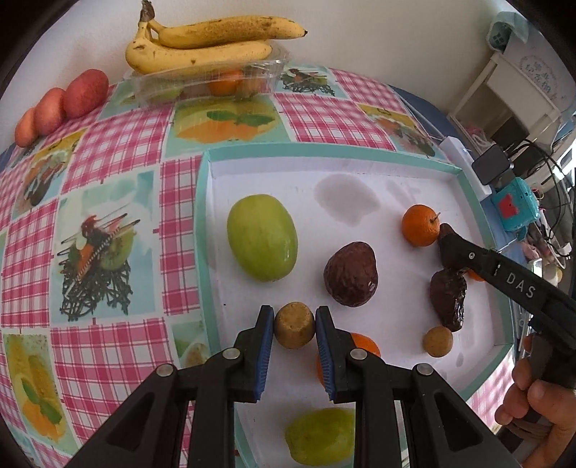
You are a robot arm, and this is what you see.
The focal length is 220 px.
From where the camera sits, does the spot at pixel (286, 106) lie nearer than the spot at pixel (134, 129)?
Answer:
no
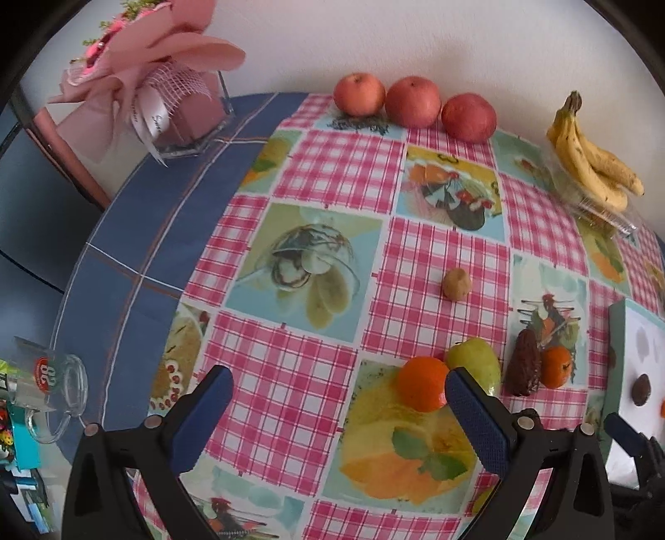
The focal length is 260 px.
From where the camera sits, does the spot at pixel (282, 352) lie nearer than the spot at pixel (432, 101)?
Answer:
yes
